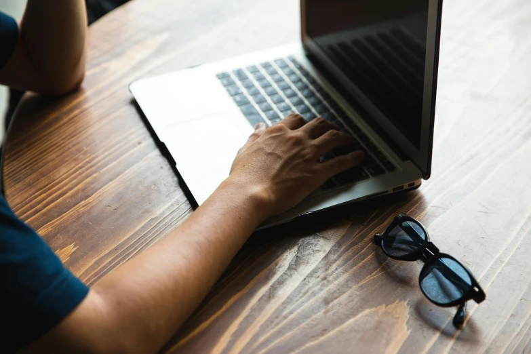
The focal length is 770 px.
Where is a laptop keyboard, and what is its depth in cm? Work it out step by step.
Position in the image: (306, 101)
Endpoints: (239, 68), (390, 171)
Size in the image = √((390 − 239)² + (171 − 68)²) = 183 px
True size ≈ 22.8 cm
Depth = focal length × true size / size in the image = 770 × 22.8 / 183 = 95.9 cm
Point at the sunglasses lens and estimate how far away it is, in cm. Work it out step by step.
Position in the image: (445, 281)
Endpoints: (420, 274), (471, 287)
Size in the image = √((471 − 420)² + (287 − 274)²) = 53 px
True size ≈ 4.9 cm
Depth = focal length × true size / size in the image = 770 × 4.9 / 53 = 71.2 cm
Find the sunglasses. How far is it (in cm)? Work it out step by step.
Position in the image: (435, 266)
Endpoints: (390, 224), (480, 302)
Size in the image = √((480 − 390)² + (302 − 224)²) = 119 px
True size ≈ 11.3 cm
Depth = focal length × true size / size in the image = 770 × 11.3 / 119 = 73.1 cm
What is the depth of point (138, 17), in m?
1.16
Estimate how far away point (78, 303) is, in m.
0.68
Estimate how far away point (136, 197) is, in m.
0.85
